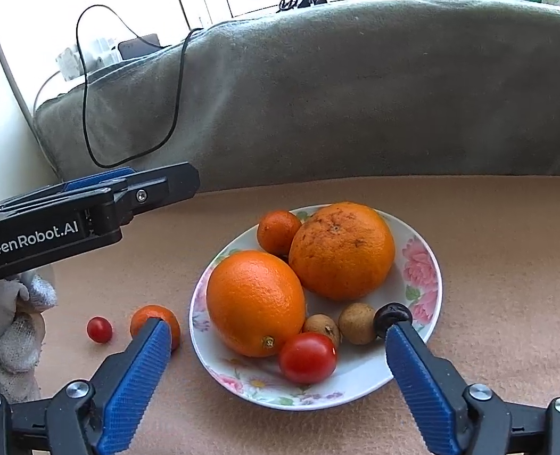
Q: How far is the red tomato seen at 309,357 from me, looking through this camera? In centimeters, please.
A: From where the picture was taken, the red tomato seen at 309,357 is about 16.9 centimeters away.
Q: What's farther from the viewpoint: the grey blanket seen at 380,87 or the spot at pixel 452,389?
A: Between the grey blanket seen at 380,87 and the spot at pixel 452,389, the greater distance from the camera belongs to the grey blanket seen at 380,87.
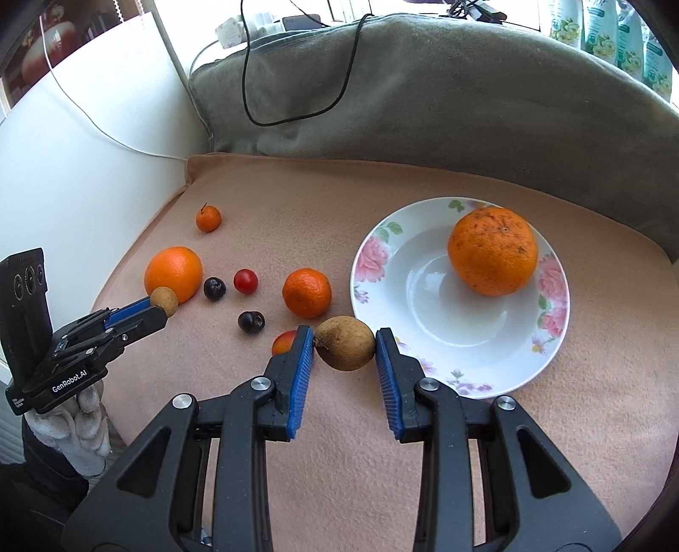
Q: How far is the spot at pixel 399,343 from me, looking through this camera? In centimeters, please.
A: From where the picture was taken, the spot at pixel 399,343 is about 17.2 centimeters away.
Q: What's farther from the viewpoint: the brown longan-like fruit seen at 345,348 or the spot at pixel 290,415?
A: Between the brown longan-like fruit seen at 345,348 and the spot at pixel 290,415, the greater distance from the camera belongs to the brown longan-like fruit seen at 345,348.
